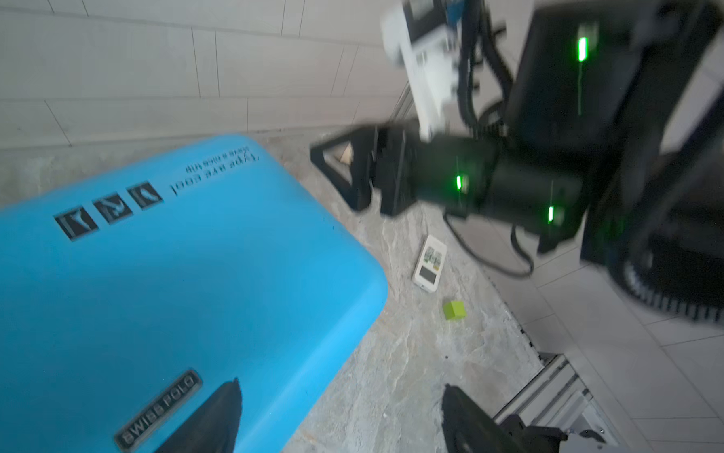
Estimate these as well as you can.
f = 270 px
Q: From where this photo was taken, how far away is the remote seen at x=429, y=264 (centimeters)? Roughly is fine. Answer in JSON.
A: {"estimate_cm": 63}
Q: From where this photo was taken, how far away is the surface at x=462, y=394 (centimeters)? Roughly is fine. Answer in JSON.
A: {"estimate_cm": 8}
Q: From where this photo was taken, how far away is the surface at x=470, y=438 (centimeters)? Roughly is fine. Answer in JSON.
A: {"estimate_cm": 7}
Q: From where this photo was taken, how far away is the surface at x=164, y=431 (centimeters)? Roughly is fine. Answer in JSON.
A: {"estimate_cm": 17}
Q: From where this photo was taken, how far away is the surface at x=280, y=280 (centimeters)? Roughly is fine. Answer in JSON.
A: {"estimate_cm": 26}
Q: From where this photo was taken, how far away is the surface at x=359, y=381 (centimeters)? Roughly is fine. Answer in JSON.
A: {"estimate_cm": 45}
